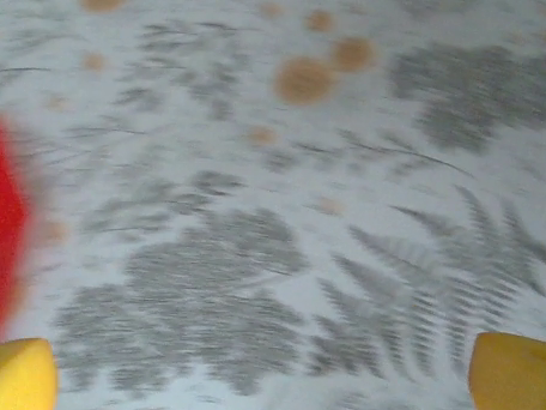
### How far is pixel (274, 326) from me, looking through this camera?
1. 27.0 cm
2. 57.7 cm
1.

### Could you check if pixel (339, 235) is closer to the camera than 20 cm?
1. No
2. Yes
1.

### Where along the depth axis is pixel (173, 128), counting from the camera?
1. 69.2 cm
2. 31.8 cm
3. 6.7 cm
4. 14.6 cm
2.

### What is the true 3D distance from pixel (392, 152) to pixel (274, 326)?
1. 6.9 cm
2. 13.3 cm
2.

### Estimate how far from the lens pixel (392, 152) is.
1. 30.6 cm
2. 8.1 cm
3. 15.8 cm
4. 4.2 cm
1.

